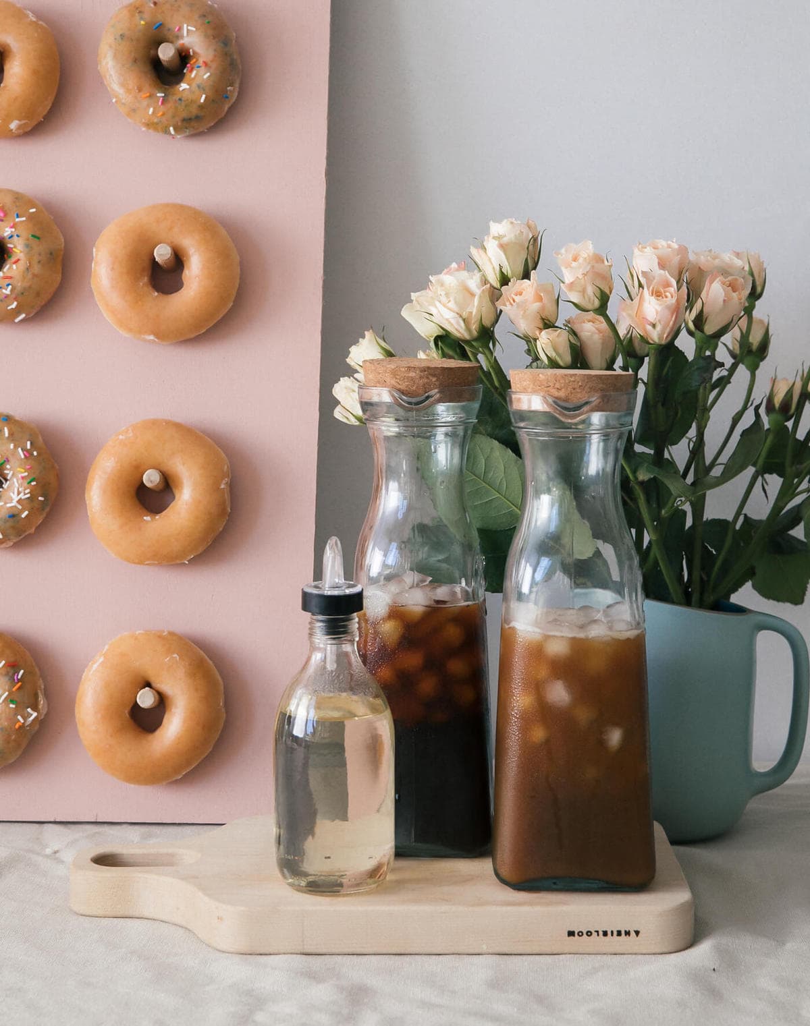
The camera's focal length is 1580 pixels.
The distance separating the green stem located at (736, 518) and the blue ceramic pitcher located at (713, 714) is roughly 121 millimetres.
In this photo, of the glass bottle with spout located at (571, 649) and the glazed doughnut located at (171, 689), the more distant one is the glazed doughnut.
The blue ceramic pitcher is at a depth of 942 millimetres.
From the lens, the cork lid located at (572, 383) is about 810 millimetres away.
